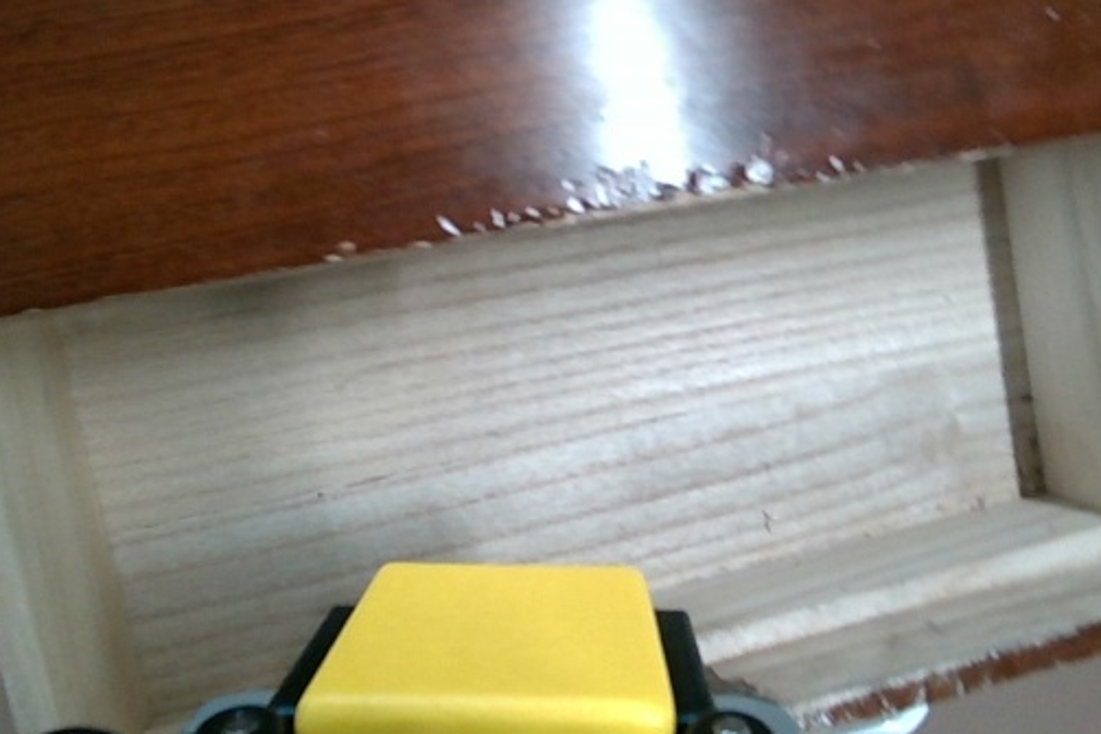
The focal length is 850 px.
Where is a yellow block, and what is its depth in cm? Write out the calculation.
Pixel: (489, 717)
Edges: (296, 716), (673, 716)
Size in the image = 673 - 296 = 377 px
Actual size: about 5.2 cm
Distance = focal length * actual size / size in the image = 850 * 5.2 / 377 = 11.7 cm
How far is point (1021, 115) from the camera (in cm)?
19.5
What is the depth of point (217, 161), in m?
0.169
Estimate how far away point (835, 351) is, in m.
0.281
